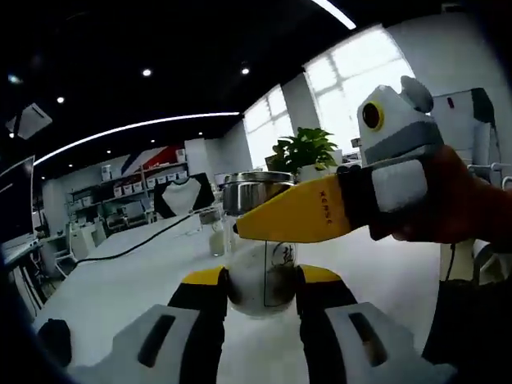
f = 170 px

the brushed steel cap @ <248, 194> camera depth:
89 mm.
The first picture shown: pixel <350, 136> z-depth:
2154 mm.
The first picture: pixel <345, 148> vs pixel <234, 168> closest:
Pixel <345, 148>.
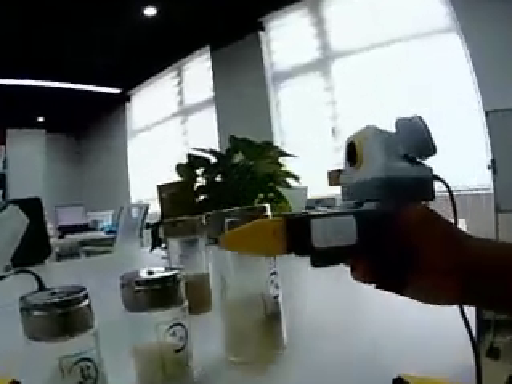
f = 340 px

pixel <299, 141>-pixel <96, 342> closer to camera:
Pixel <96, 342>.
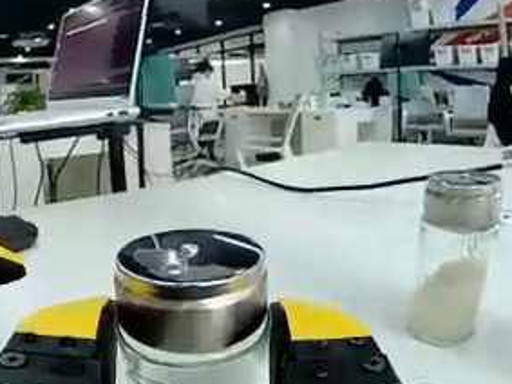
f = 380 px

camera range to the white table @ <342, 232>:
378 mm.
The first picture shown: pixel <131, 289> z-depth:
201 mm.
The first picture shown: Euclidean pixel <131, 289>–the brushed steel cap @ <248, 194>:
290 mm.
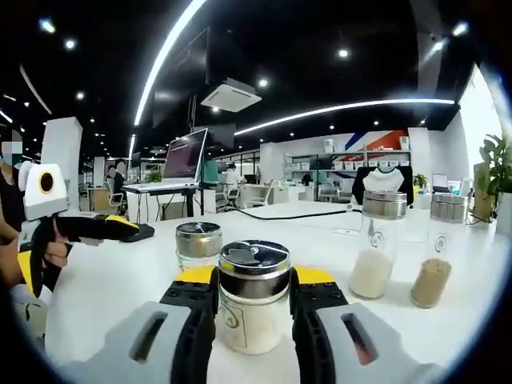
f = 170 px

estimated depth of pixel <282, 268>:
87 mm.
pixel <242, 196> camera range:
4229 mm.
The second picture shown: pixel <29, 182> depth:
4224 mm.
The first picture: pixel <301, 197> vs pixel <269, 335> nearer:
Pixel <301, 197>.
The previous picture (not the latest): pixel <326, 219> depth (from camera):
423 mm.
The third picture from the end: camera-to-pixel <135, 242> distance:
2389 mm.
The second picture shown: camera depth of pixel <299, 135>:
2750 mm.
